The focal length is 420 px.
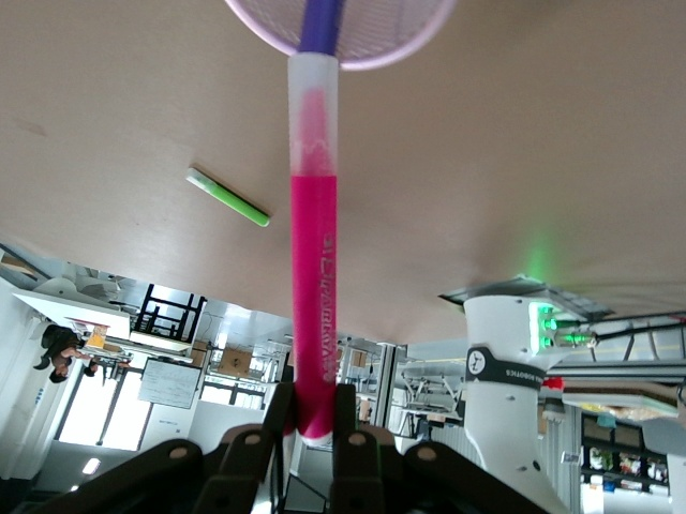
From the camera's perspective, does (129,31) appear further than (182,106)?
No

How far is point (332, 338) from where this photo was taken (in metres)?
0.128

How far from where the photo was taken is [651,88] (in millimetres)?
265

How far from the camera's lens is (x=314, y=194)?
11.0cm

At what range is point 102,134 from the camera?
42.2 centimetres

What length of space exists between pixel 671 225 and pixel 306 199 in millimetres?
448

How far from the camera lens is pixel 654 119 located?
11.33 inches

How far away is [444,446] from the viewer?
111 mm

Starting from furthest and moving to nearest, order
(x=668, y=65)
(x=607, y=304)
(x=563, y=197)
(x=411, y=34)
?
1. (x=607, y=304)
2. (x=563, y=197)
3. (x=668, y=65)
4. (x=411, y=34)

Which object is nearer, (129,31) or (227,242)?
(129,31)

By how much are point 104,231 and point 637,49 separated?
748 mm

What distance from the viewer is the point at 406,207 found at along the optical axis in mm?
463

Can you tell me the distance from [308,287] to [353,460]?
1.87 inches

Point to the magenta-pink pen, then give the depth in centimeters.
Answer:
(313, 269), 11.6 centimeters

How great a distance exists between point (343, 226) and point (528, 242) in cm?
22.7

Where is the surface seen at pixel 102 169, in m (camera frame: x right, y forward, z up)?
(-0.291, 0.492, 0.107)

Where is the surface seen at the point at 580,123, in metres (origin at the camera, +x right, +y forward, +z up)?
(0.173, 0.304, 0.100)

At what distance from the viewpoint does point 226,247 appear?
0.677 meters
